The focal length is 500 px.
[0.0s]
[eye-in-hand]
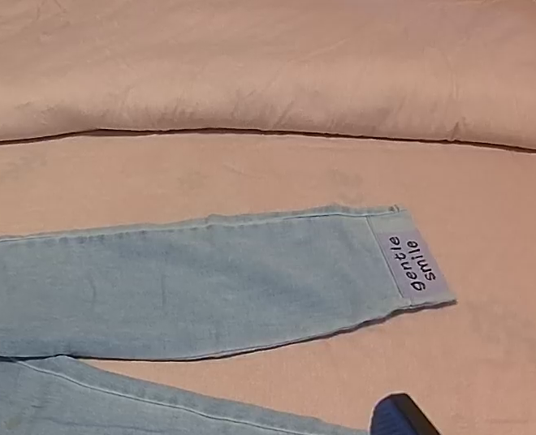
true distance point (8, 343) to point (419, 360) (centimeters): 36.0
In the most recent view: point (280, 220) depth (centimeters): 51.5
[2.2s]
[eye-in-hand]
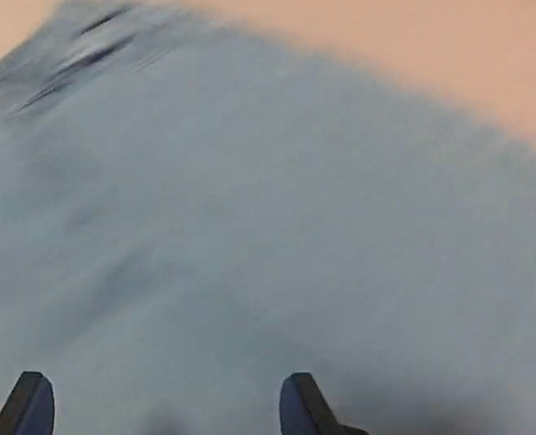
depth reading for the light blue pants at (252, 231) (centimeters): 21.7
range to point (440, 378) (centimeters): 17.4
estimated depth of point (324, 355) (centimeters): 18.2
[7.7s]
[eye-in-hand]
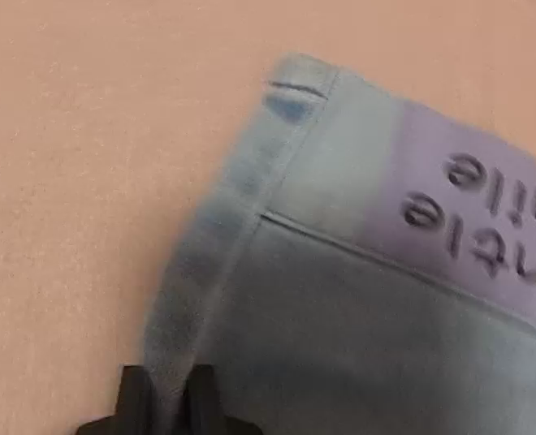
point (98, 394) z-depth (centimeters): 11.0
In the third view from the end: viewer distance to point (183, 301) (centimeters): 44.0
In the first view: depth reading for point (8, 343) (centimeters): 39.7
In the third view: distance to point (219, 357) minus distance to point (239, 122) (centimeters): -2.1
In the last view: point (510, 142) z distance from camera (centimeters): 13.8
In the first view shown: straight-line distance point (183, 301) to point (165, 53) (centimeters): 38.8
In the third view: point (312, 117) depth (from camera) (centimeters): 13.8
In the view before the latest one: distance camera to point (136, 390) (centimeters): 17.9
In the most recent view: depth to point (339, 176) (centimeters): 13.2
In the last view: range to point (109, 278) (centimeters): 12.0
